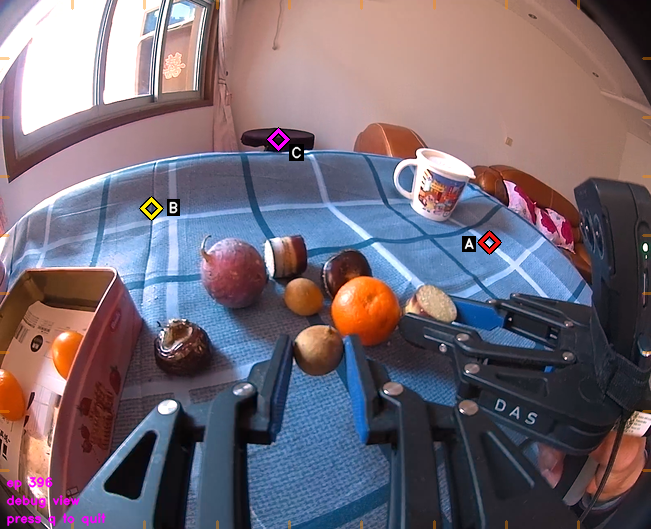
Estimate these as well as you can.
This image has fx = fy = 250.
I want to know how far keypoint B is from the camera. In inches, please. Close to 10.0 inches.
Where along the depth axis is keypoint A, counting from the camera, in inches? Keypoint A sits about 13.1 inches away.
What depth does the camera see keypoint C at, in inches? Close to 69.1 inches.
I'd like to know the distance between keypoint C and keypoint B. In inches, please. About 69.2 inches, straight-line.
